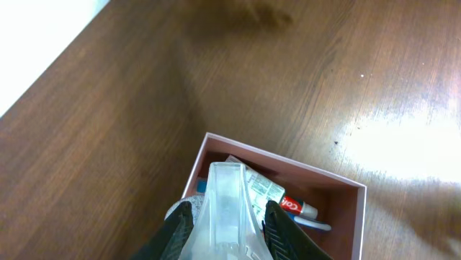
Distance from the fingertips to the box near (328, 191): 278 mm.
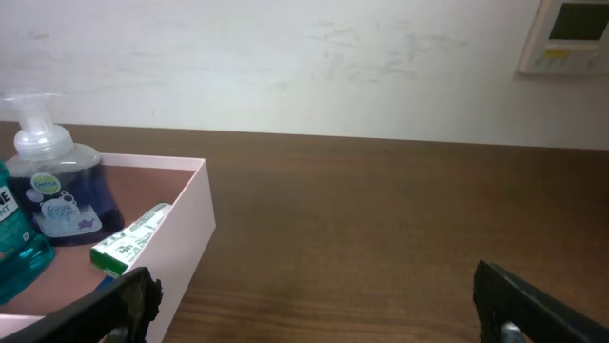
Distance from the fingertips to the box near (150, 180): 299 mm.
